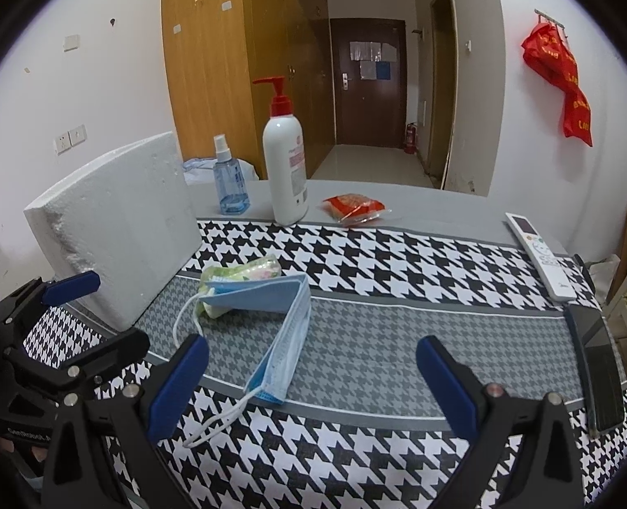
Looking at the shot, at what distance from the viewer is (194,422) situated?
5.63 inches

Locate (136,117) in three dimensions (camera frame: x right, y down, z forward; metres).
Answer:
(-0.986, -0.785, 0.999)

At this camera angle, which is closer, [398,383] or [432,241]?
[398,383]

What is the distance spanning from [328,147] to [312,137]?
2.688ft

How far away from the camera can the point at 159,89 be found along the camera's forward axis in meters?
1.09

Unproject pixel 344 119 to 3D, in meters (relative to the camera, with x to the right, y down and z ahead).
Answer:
(0.452, -2.004, 3.326)

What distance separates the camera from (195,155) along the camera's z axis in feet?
4.74

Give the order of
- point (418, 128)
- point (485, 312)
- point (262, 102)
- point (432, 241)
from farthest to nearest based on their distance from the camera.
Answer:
point (418, 128), point (262, 102), point (432, 241), point (485, 312)

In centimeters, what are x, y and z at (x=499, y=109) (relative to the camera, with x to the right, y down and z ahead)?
(88.4, -70.1, 80.4)

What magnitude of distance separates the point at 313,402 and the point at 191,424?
9.6cm

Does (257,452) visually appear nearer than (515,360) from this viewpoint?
Yes

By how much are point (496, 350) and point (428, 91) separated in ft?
9.90

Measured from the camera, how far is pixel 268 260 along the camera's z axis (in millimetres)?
233

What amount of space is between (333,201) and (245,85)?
3.915ft

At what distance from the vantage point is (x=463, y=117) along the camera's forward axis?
1.32m

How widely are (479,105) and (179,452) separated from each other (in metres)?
1.72

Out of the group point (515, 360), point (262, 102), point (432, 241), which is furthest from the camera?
point (262, 102)

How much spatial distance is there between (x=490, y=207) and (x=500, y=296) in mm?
239

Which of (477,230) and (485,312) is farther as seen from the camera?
(477,230)

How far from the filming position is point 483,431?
0.148ft

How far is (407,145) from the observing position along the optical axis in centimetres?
316.1

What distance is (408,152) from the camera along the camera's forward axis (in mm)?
3191

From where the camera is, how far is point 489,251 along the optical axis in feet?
0.91
